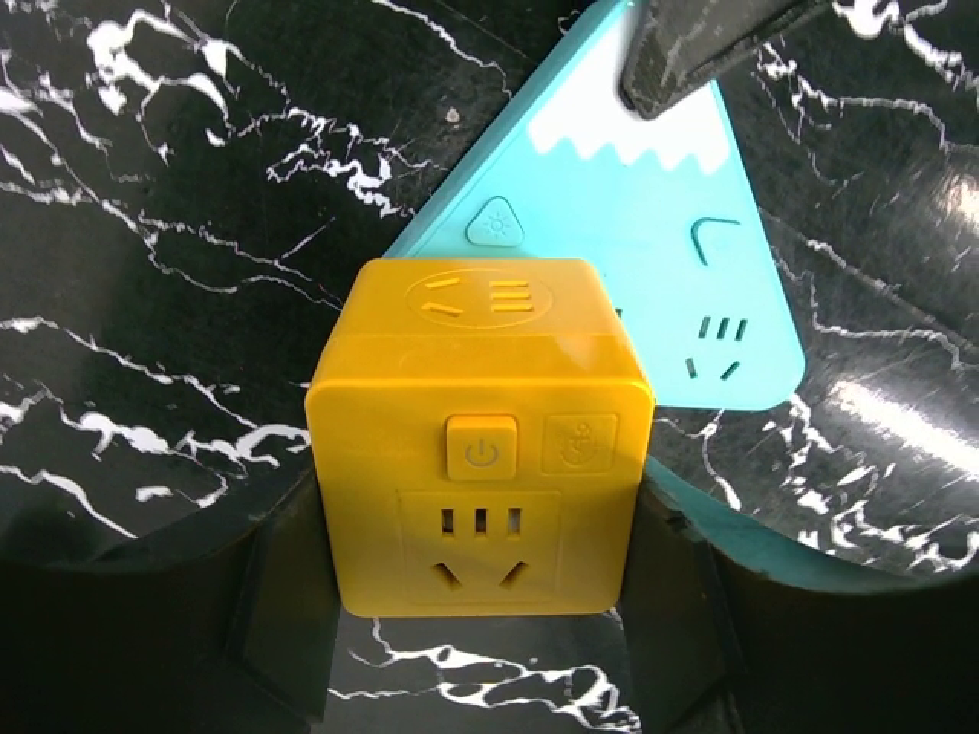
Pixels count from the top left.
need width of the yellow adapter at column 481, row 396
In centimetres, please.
Maybe 5.7 centimetres.
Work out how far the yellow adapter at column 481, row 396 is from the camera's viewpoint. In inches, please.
Around 3.8 inches.
